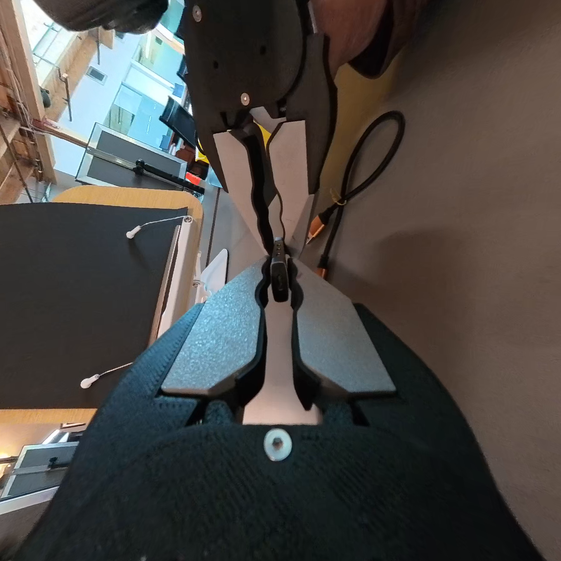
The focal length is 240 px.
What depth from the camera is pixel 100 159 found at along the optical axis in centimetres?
78.6

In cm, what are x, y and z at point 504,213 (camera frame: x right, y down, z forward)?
(11.2, -3.4, 11.8)

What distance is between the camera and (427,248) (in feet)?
0.475

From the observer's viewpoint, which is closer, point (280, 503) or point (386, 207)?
point (280, 503)

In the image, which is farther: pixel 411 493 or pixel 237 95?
pixel 237 95

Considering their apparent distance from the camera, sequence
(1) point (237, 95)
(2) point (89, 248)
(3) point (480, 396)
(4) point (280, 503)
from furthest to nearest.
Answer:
1. (2) point (89, 248)
2. (1) point (237, 95)
3. (3) point (480, 396)
4. (4) point (280, 503)

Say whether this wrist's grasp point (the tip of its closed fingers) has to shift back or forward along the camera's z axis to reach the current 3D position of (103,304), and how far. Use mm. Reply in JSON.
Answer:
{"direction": "forward", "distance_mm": 158}

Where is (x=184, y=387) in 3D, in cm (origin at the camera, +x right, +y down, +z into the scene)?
(-2.6, 2.9, 6.5)

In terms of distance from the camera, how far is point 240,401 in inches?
2.83

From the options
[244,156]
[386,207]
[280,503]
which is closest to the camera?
[280,503]

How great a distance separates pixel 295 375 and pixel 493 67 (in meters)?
0.206

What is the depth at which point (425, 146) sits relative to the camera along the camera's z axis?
0.162m

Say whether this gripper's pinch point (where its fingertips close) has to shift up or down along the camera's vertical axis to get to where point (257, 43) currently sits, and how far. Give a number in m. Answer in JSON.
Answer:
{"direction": "up", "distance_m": 0.103}

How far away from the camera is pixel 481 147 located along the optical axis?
0.133m

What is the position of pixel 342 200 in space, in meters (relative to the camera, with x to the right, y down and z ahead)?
(0.055, -0.071, 0.209)

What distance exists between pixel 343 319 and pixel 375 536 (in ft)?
0.187

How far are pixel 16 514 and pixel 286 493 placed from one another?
80.9 cm

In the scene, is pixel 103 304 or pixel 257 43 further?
pixel 103 304

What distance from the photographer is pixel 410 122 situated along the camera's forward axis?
0.579 ft

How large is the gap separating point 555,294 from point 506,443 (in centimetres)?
6.5

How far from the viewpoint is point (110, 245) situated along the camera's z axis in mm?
347

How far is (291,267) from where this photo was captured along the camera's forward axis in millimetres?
125

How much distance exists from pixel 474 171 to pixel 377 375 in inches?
5.42

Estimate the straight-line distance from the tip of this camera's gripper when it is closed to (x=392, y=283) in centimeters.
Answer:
7.7

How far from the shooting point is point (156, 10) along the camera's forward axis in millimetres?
82

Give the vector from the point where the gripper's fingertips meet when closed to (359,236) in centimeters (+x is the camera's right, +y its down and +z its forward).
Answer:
(6.4, -2.1, 3.9)

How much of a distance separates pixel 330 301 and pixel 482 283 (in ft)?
0.275
